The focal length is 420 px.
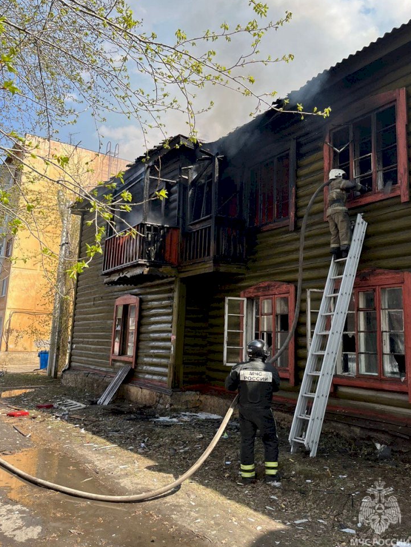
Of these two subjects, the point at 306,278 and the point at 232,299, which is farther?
the point at 232,299

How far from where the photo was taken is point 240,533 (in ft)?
13.1

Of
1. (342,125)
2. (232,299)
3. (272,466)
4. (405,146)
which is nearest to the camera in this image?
(272,466)

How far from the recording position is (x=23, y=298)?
24.8 metres

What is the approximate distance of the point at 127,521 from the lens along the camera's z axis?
4.26m

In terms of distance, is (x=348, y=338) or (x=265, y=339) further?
(x=265, y=339)

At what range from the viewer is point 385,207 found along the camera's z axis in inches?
271

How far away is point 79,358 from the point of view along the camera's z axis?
1685 centimetres

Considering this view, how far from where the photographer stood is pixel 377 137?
7.18 meters

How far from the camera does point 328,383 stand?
20.1ft

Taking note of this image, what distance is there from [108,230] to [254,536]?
41.1ft

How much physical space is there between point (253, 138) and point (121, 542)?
8.32 meters

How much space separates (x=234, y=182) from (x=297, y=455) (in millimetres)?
6655

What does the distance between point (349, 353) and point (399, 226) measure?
7.44 ft

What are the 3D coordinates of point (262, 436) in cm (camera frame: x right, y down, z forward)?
(73, 206, 537)

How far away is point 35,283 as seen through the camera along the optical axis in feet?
83.3

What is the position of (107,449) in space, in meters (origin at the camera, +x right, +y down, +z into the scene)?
(-1.63, 2.93, 7.12)

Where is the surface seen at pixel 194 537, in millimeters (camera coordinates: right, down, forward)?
(-100, 2407, 3921)

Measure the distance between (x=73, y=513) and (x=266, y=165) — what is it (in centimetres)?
780

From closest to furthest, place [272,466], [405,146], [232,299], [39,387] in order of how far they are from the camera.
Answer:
1. [272,466]
2. [405,146]
3. [232,299]
4. [39,387]

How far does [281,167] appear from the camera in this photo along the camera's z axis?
31.1 feet

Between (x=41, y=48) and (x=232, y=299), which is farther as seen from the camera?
(x=232, y=299)

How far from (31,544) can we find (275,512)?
2.36 meters
